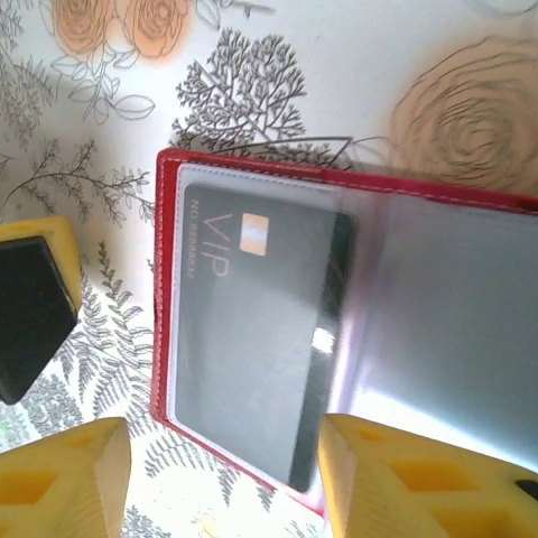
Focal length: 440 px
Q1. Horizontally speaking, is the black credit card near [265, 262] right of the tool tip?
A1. yes

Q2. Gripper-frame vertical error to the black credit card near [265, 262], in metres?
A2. Up 0.021 metres.

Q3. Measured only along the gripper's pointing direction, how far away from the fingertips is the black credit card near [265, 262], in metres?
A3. Approximately 0.043 metres.

